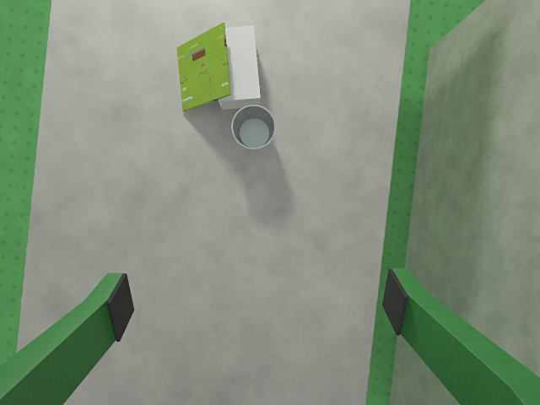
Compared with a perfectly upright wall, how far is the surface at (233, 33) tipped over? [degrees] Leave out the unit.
90
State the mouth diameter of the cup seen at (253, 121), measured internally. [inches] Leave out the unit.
2
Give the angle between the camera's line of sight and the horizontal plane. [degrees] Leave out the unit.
88
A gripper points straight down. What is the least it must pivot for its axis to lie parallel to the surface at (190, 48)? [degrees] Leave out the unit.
51
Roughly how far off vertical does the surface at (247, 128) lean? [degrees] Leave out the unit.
90
